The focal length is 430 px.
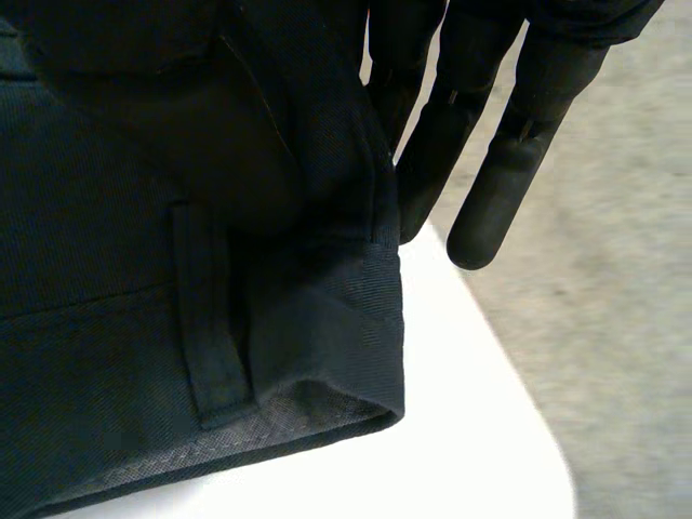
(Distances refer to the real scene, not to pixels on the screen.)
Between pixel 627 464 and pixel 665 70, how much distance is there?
49.5 cm

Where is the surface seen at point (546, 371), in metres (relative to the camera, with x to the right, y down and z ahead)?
(0.285, 0.161, 0.590)

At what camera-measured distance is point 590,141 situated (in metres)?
0.522

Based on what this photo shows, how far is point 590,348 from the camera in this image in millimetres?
560

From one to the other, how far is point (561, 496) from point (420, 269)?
1.074 ft

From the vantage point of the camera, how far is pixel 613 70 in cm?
49.9

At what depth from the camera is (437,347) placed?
43.3 cm

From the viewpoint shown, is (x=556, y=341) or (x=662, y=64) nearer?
(x=662, y=64)

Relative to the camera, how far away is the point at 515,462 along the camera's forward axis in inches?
17.65

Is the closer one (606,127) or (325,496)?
(325,496)

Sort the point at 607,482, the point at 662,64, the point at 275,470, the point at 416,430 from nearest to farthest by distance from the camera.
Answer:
the point at 275,470 → the point at 416,430 → the point at 662,64 → the point at 607,482

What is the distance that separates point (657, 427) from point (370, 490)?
482 mm

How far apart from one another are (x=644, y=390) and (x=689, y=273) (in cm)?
15.9

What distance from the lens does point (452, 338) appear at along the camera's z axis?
0.478 metres

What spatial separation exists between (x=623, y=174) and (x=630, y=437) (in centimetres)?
34.2

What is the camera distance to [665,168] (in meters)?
0.491

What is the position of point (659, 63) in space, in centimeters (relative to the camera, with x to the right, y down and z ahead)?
(35.9, -21.9, 47.9)

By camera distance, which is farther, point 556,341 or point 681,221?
point 556,341

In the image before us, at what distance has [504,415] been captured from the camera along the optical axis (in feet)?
1.605

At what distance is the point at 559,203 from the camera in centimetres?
54.9

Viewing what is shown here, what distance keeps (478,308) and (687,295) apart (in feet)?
0.802

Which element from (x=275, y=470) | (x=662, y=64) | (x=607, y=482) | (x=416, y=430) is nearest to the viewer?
(x=275, y=470)

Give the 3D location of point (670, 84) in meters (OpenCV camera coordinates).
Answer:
(0.371, -0.193, 0.477)
